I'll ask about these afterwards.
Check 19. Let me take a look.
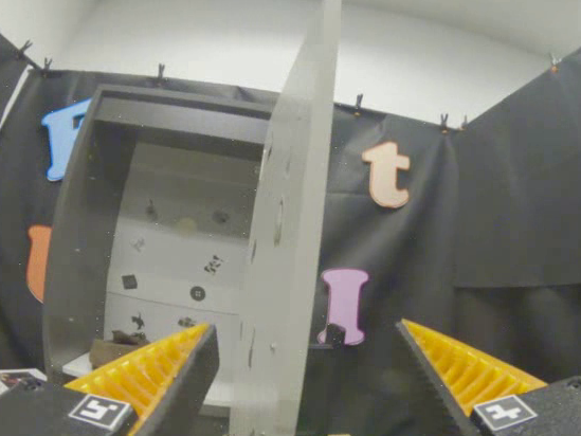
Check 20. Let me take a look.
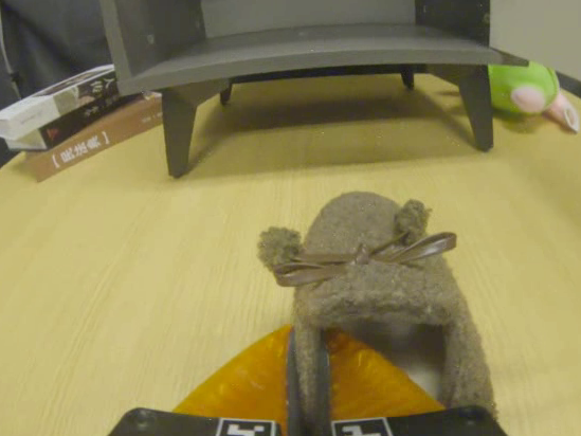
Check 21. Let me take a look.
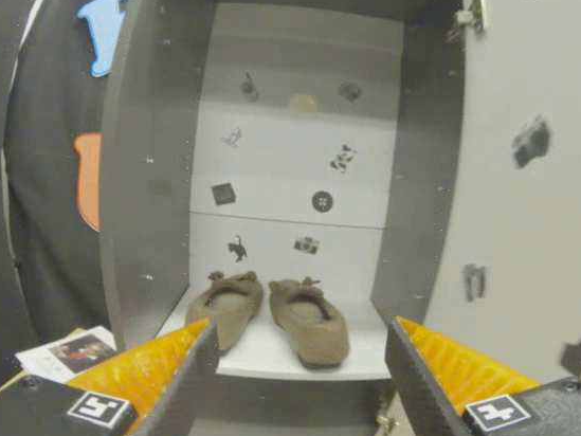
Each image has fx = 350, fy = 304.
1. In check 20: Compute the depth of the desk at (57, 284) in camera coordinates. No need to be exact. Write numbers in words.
Twenty-four centimetres
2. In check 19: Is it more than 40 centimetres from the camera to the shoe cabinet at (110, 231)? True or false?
True
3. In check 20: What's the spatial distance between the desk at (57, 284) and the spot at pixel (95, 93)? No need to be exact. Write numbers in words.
Thirty-seven centimetres
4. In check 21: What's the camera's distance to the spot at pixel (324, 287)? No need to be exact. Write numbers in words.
Sixty-five centimetres
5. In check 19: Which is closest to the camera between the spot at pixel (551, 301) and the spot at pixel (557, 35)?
The spot at pixel (551, 301)
